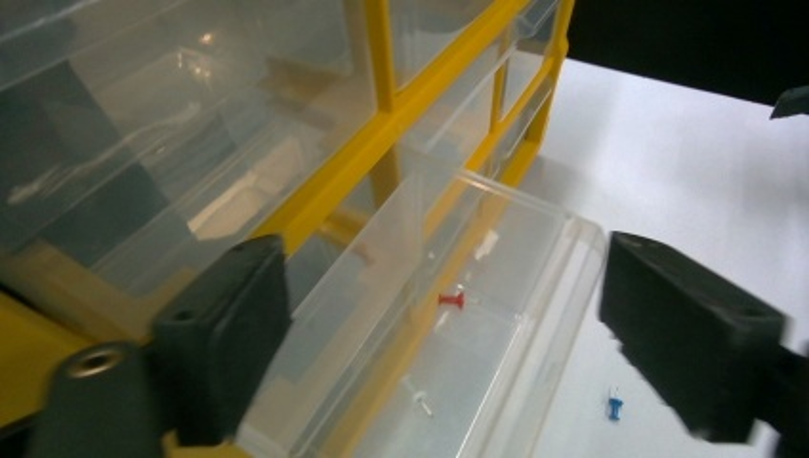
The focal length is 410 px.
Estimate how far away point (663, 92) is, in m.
0.515
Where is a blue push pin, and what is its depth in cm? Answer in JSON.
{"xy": [613, 415], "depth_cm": 28.6}
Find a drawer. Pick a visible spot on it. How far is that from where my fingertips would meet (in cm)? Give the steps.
Where the fingertips would meet: pixel (442, 252), depth ≈ 11.2 cm
Drawer: pixel (409, 376), depth ≈ 30.7 cm
Forward = object depth − fingertip depth = 30.7 − 11.2 = 19.5 cm
Right of the fingertips ≈ -0.6 cm
Down from the fingertips ≈ 10.4 cm
Total distance = √(forward² + right² + down²) = √(19.5² + (-0.6)² + 10.4²) = 22.1 cm
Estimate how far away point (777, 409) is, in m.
0.061
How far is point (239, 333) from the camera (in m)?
0.071
